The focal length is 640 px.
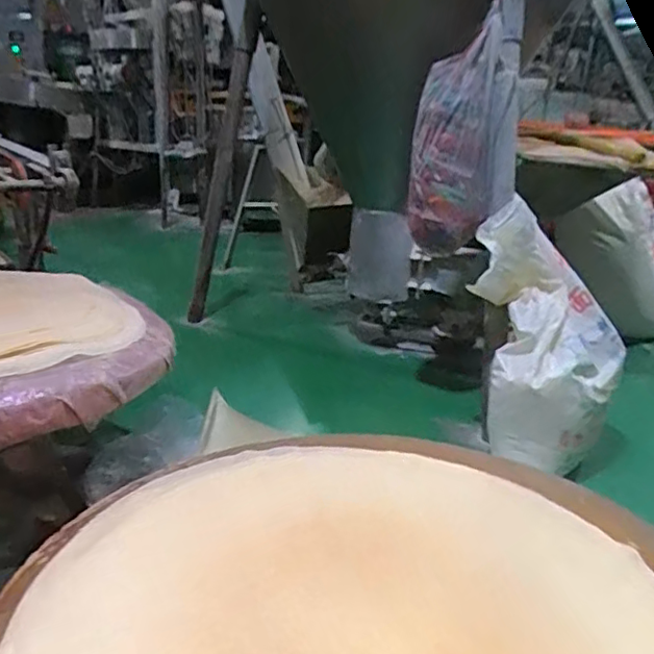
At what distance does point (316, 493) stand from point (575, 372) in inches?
32.80

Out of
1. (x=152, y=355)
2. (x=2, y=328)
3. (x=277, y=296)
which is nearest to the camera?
(x=2, y=328)

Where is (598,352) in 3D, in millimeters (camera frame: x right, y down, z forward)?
(605, 59, 1477)

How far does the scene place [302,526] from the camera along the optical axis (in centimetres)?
73.5

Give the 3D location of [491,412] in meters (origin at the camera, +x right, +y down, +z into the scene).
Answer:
(0.382, 0.203, 1.522)

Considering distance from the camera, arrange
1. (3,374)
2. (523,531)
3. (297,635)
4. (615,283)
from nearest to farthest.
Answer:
1. (297,635)
2. (523,531)
3. (3,374)
4. (615,283)

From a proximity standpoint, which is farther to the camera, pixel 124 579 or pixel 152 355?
pixel 152 355

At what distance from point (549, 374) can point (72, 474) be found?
1.07 m

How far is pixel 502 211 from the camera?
1524 millimetres

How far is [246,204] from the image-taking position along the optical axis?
2.81m

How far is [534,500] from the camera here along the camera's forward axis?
0.83 metres

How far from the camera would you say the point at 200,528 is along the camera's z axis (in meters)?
0.73

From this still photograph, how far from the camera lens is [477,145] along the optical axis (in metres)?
1.48

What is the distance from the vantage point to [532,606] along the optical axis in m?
0.61

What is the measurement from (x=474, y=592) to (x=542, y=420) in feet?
2.73

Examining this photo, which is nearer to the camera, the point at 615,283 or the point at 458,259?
the point at 458,259

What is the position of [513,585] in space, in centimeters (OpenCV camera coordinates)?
(18.4, 25.7, 64.0)

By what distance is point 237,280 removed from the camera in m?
2.77

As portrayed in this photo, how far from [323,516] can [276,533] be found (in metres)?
0.07

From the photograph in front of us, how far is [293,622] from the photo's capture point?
604mm

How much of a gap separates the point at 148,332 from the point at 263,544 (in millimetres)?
509

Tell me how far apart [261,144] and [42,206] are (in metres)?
1.31

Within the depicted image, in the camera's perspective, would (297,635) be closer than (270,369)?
Yes
